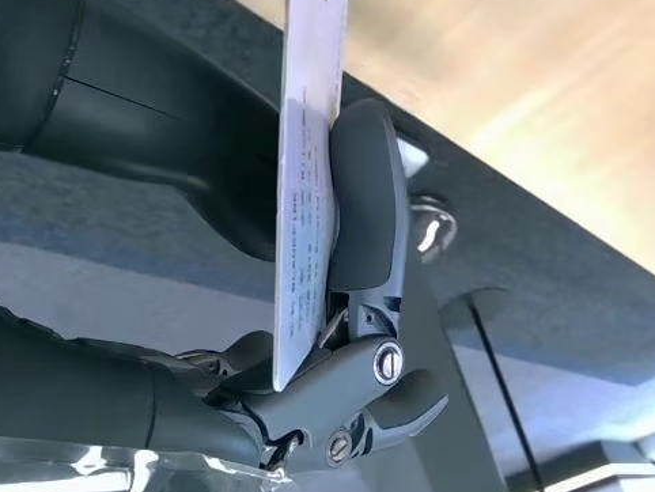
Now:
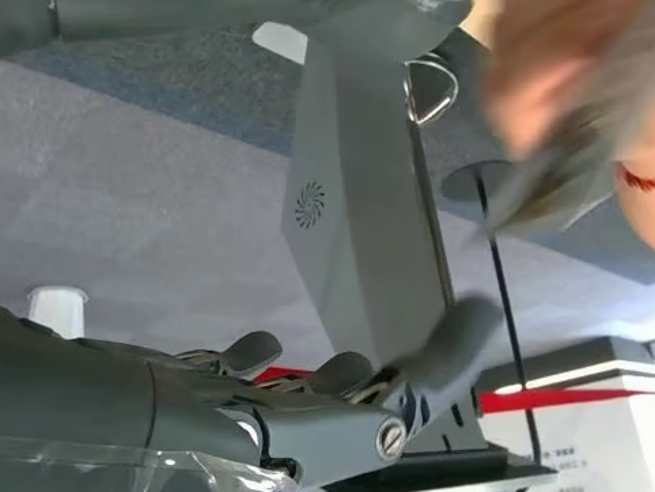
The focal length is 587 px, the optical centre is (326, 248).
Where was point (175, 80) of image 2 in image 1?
[177, 244]
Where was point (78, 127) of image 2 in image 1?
[71, 296]
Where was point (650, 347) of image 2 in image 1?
[639, 446]
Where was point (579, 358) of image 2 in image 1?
[577, 465]
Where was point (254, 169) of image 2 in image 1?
[252, 319]
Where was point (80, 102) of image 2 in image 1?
[76, 272]
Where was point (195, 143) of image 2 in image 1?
[192, 301]
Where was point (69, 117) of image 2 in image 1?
[63, 288]
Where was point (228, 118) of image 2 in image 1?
[229, 274]
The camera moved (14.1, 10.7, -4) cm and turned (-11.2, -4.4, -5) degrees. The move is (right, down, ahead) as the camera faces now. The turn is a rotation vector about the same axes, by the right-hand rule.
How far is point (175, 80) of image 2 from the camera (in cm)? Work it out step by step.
In image 1: (177, 244)
Lens distortion: small
Without the rotation = (177, 244) rotated by (11.2, 4.4, 5) degrees = (227, 117)
Parallax in x = 227 - 175 = 52 px
Pixels from centre = 227 - 326 = -99 px
Depth = (focal length * move right - pixels from centre * move ahead) / parallax = (587 * 14.1 - (-99) * (-4)) / 52 = (8276.7 - 396) / 52 = 7880.7 / 52 = 151.6 cm
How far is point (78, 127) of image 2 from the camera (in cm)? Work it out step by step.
In image 1: (71, 296)
Lens distortion: small
Without the rotation = (71, 296) rotated by (11.2, 4.4, 5) degrees = (123, 161)
Parallax in x = 123 - 78 = 45 px
Pixels from centre = 123 - 326 = -203 px
Depth = (focal length * move right - pixels from centre * move ahead) / parallax = (587 * 14.1 - (-203) * (-4)) / 45 = (8276.7 - 812) / 45 = 7464.7 / 45 = 165.9 cm
